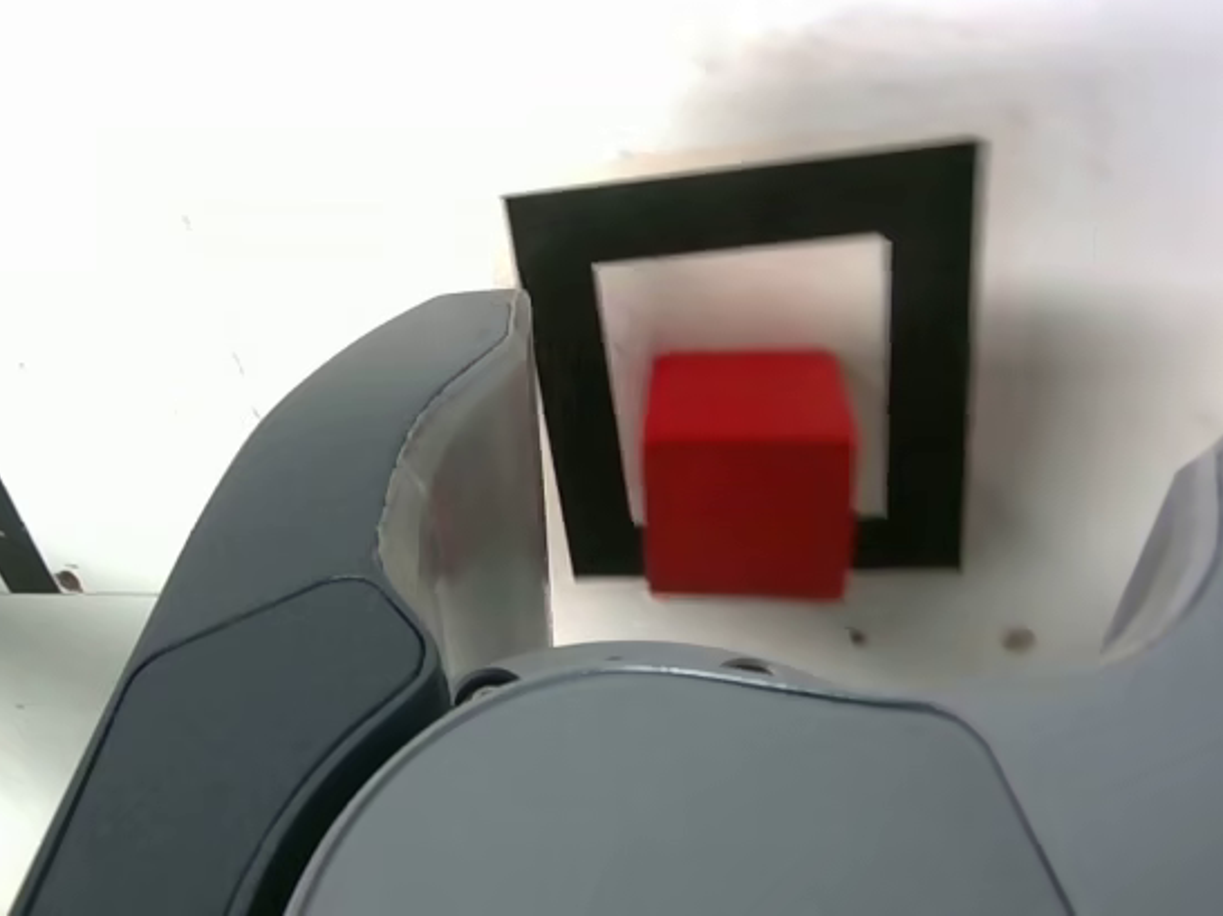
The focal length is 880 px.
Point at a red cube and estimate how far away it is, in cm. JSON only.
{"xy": [747, 428], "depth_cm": 16.8}
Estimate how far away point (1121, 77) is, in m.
0.161
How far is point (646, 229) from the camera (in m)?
0.191
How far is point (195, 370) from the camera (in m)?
0.230
